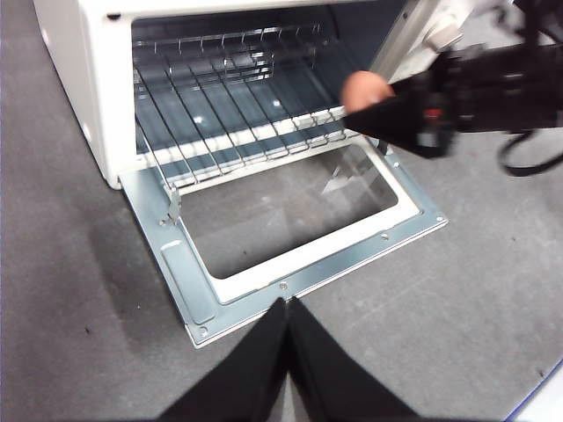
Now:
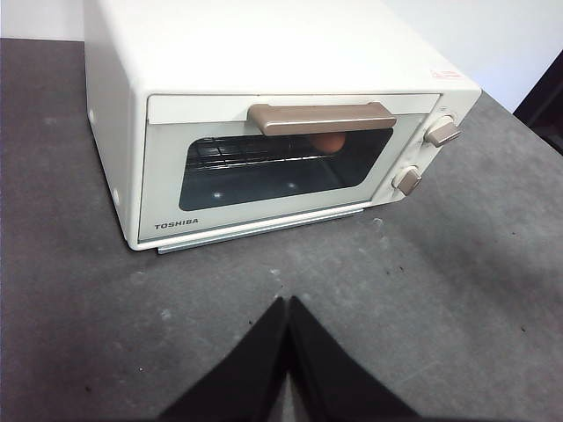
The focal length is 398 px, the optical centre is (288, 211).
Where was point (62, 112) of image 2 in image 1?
[13, 33]
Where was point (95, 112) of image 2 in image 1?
[48, 31]
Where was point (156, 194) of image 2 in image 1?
[129, 129]
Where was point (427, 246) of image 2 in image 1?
[421, 161]
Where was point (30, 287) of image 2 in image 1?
[11, 234]
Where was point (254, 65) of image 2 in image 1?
out of view
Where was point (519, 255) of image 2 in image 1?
[513, 164]
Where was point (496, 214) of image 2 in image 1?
hidden
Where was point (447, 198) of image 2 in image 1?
hidden
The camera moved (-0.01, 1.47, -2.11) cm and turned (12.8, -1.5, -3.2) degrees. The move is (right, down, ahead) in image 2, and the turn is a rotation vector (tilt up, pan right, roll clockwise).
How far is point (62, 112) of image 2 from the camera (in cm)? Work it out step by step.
Match in image 1: (13, 33)
Lens distortion: small
Without the rotation = (13, 33) rotated by (-12.8, 1.5, 3.2) degrees = (54, 120)
Disparity in x = 54 − 62 = -8 px, too small to triangulate
Depth by eye ≈ 51.1 cm
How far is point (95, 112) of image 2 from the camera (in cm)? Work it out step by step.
Match in image 1: (48, 31)
Lens distortion: small
Without the rotation = (48, 31) rotated by (-12.8, 1.5, 3.2) degrees = (86, 120)
Disparity in x = 86 − 95 = -9 px, too small to triangulate
Depth by eye ≈ 42.8 cm
